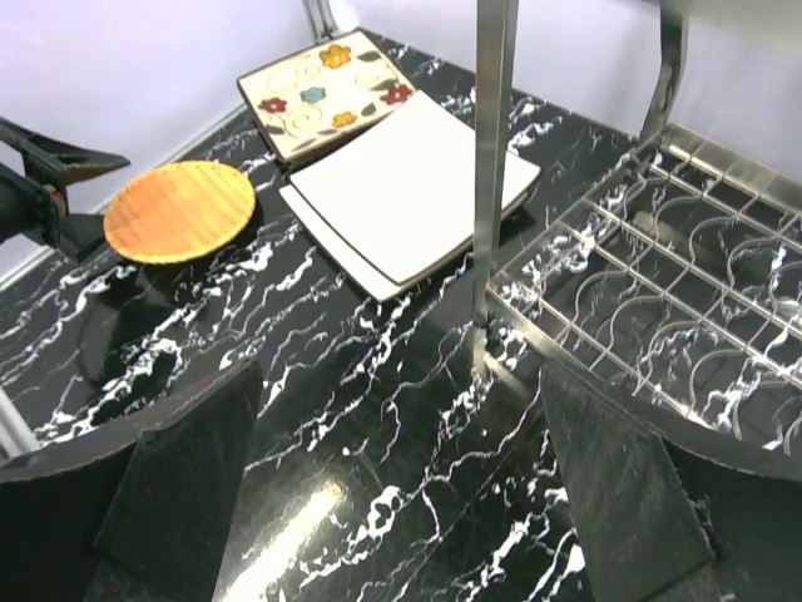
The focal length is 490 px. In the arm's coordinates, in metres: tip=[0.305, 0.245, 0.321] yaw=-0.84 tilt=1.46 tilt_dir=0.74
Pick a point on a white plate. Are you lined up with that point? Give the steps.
White plate: pixel (394, 191)
Spot straight below the gripper: (450, 534)
Gap right in the picture ≈ -0.043 m
Gap up in the picture ≈ 0.355 m
Picture right, in the arm's axes = (cos(yaw), sin(yaw)) = (cos(-0.84), sin(-0.84)) = (0.667, -0.745)
Picture up, in the arm's axes = (-sin(yaw), cos(yaw)) = (0.745, 0.667)
Move = gap right × picture right + gap up × picture up = -0.043 × (0.667, -0.745) + 0.355 × (0.745, 0.667) = (0.236, 0.269) m
Goal = tip + move = (0.305, 0.245) + (0.236, 0.269) = (0.541, 0.514) m
Distance to move = √(0.236² + 0.269²) = 0.358 m
Lined up (within 0.02 m)? 0.358 ≥ 0.02, so no
